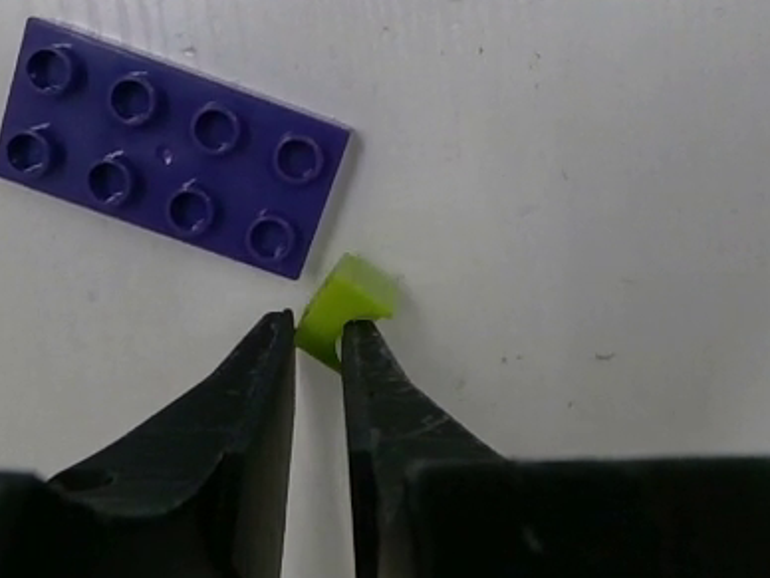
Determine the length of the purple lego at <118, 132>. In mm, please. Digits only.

62

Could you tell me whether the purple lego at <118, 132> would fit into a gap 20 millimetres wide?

no

